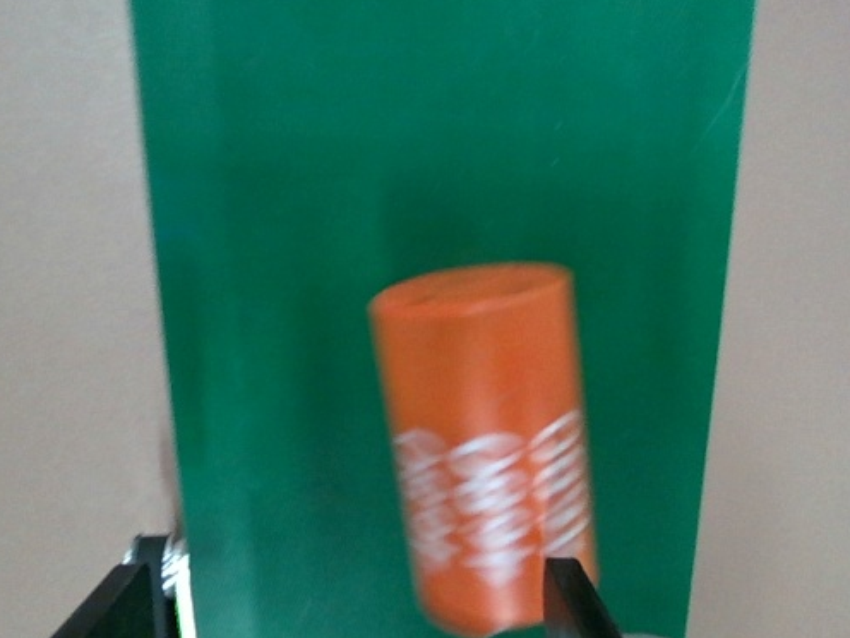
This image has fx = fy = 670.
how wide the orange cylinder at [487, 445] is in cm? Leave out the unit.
4.9
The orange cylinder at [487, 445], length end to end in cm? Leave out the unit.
9.2
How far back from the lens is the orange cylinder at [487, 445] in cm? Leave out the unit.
15.7
